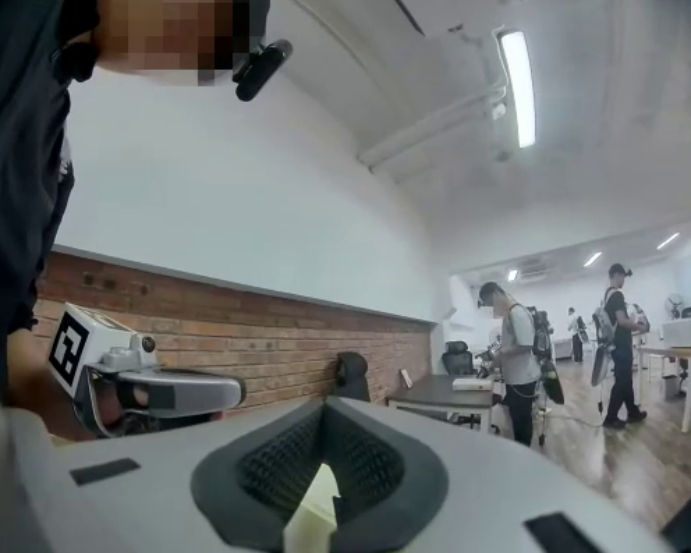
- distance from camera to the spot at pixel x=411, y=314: 197 cm.
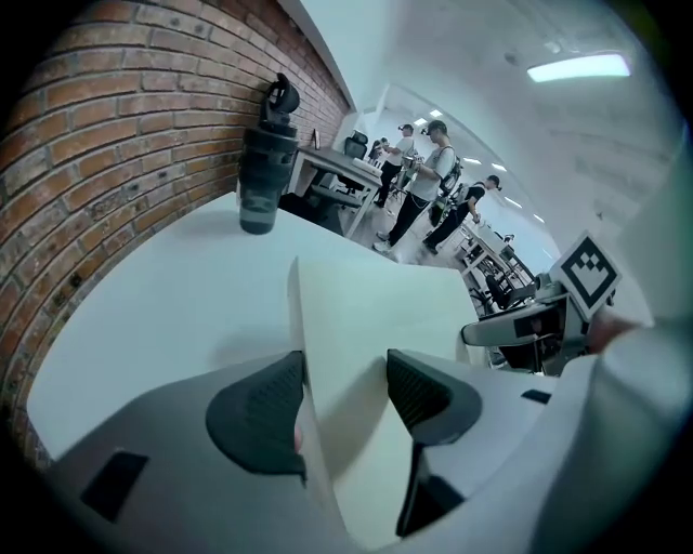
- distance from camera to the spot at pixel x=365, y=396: 9 cm.
